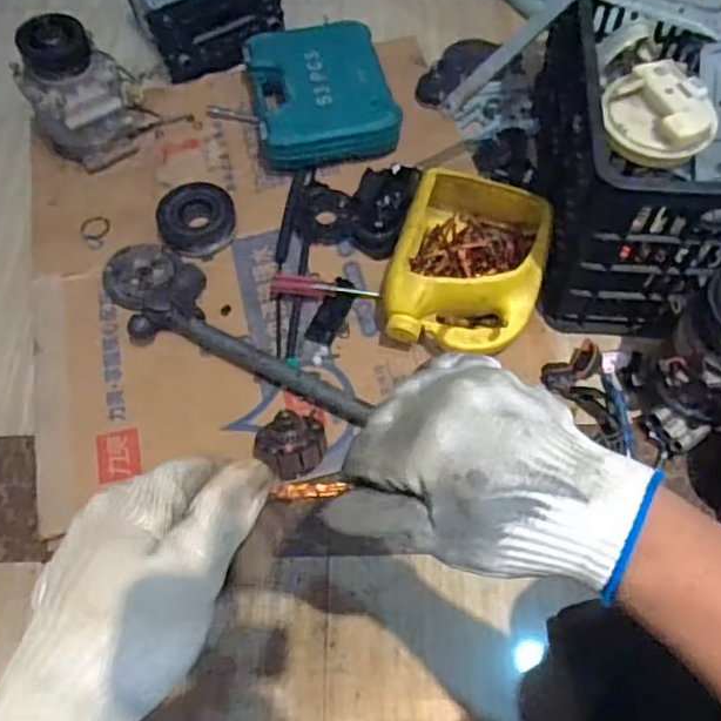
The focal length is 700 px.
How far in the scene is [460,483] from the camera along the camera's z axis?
28.4cm

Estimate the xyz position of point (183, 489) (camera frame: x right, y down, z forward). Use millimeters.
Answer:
(-76, 56, 307)

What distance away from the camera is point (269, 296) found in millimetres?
937

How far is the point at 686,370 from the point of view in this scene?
0.734 metres

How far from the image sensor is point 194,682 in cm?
71.5

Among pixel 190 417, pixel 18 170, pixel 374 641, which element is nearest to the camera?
pixel 374 641

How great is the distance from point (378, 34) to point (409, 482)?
108.7 centimetres

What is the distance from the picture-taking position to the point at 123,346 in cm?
90.5

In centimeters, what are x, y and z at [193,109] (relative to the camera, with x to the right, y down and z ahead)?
(-26.8, -40.3, 113.3)

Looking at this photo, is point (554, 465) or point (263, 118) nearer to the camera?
point (554, 465)

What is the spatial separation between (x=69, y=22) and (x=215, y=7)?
0.818ft

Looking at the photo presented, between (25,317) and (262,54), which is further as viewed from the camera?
(262,54)

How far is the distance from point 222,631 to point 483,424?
550 millimetres

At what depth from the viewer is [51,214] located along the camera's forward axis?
1026 millimetres

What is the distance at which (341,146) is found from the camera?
3.364 ft

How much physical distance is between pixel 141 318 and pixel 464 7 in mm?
803

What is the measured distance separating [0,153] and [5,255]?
220mm

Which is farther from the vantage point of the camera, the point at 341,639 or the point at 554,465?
the point at 341,639

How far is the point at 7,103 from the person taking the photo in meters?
1.152

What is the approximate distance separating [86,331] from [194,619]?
0.711 meters

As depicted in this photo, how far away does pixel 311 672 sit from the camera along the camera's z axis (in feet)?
2.366

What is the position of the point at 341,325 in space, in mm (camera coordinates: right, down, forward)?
(-24, -45, 900)

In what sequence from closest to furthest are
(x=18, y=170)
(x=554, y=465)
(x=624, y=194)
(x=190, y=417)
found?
(x=554, y=465)
(x=624, y=194)
(x=190, y=417)
(x=18, y=170)
